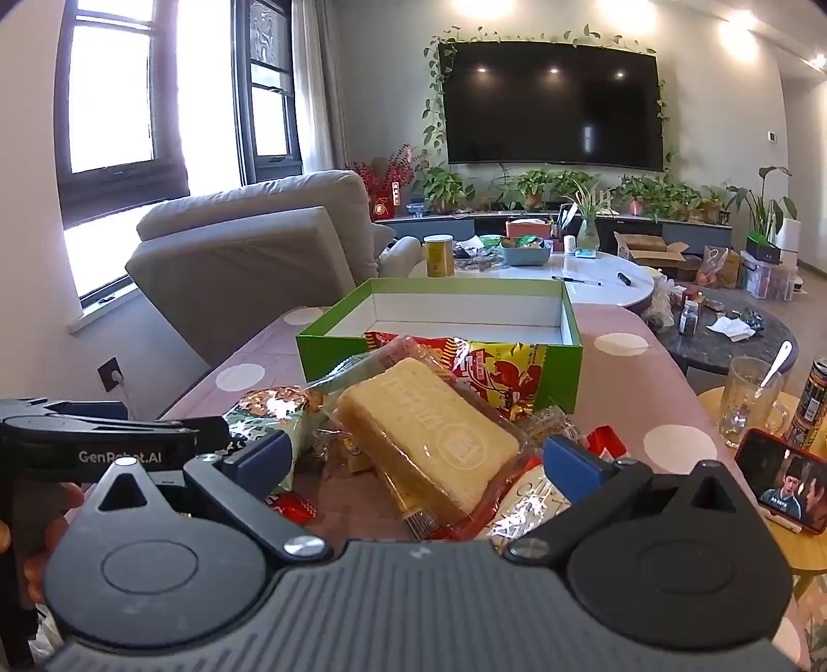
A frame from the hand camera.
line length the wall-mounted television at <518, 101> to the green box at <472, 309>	228 centimetres
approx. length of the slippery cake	10 centimetres
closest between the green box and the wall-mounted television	The green box
